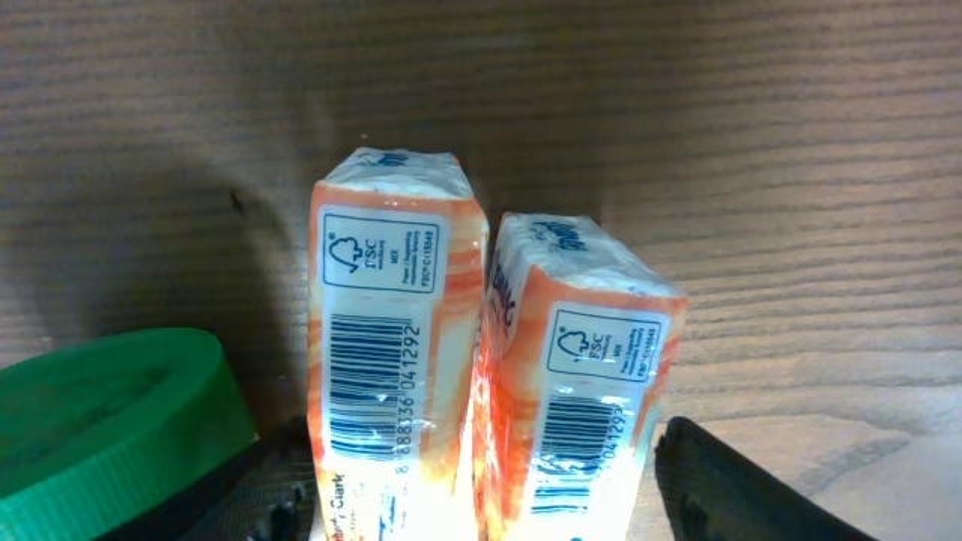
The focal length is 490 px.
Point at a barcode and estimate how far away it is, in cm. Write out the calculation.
Pixel: (576, 450)
Endpoints: (540, 452), (603, 462)
Size in the image = √((603 − 540)² + (462 − 452)²) = 64 px
Actual size ≈ 1.1 cm
Distance from the camera = focal length × actual size ÷ size in the image = 490 × 1.1 ÷ 64 = 8.4 cm
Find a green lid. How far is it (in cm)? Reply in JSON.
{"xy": [125, 418], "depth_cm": 9.0}
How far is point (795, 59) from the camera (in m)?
0.115
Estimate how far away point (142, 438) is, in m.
0.086
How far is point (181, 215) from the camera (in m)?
0.117
